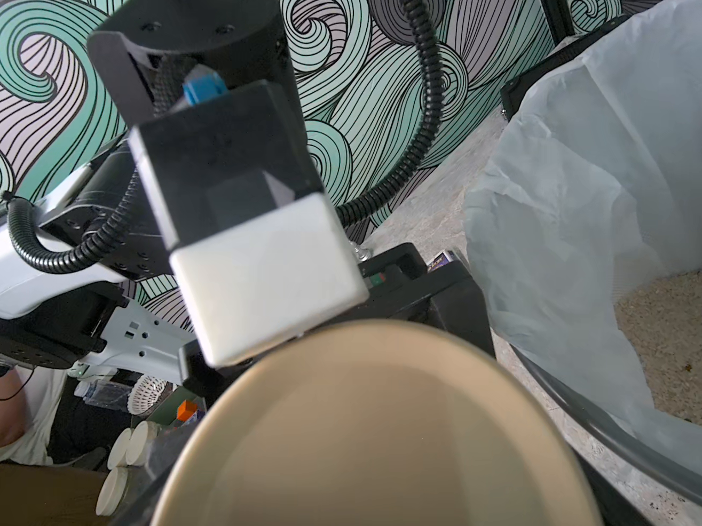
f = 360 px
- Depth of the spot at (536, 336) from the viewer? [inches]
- about 6.7in
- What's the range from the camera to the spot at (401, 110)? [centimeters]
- about 70.8cm
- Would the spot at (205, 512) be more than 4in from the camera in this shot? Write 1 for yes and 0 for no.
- 0
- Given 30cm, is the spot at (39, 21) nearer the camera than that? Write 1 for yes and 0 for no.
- 0
